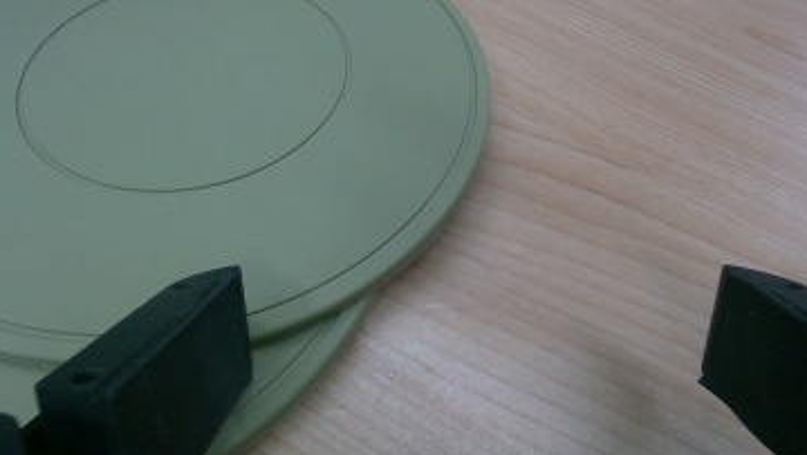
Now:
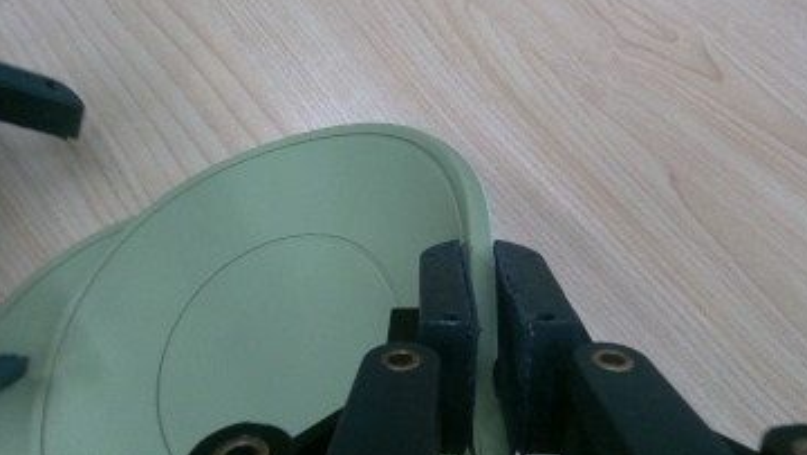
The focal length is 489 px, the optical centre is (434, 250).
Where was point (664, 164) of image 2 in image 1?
out of view
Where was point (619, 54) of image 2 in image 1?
out of view
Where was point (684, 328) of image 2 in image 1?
[588, 28]
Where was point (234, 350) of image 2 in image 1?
[142, 71]
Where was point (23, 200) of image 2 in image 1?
out of view
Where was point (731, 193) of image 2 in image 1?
out of view
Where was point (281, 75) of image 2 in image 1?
out of view
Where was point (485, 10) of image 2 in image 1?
out of view
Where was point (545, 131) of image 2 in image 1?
out of view
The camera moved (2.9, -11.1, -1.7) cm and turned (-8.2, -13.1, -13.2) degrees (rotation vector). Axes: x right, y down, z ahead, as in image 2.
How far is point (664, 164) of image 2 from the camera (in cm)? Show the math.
In image 1: out of view, so can't triangulate
Depth by eye: about 18.5 cm
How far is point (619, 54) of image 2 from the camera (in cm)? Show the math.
In image 1: out of view, so can't triangulate
Depth by eye: about 20.4 cm
